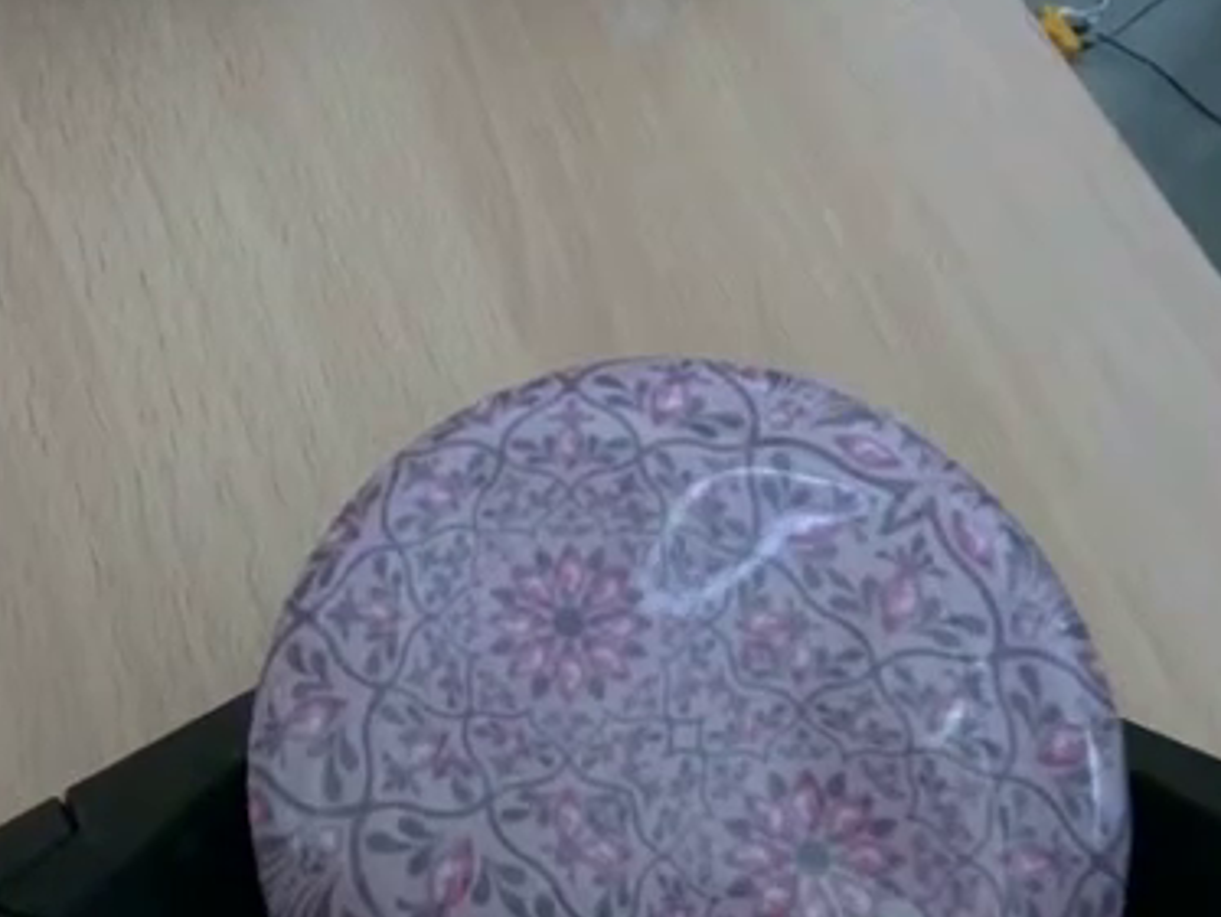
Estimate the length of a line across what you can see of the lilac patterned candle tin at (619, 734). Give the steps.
Real size ≈ 6.4 cm
Endpoints: (249, 734), (1121, 734)
Apparent size = 1121 − 249 = 872 px
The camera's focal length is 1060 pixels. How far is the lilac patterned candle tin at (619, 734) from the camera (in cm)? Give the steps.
Depth = focal length × real size / apparent size = 1060 × 6.4 / 872 = 7.8 cm
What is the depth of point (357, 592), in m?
0.080
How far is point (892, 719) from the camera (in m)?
0.075
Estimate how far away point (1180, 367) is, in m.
0.149
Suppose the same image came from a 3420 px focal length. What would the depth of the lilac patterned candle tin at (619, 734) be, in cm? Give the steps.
Depth = focal length × real size / apparent size = 3420 × 6.4 / 872 = 25.1 cm
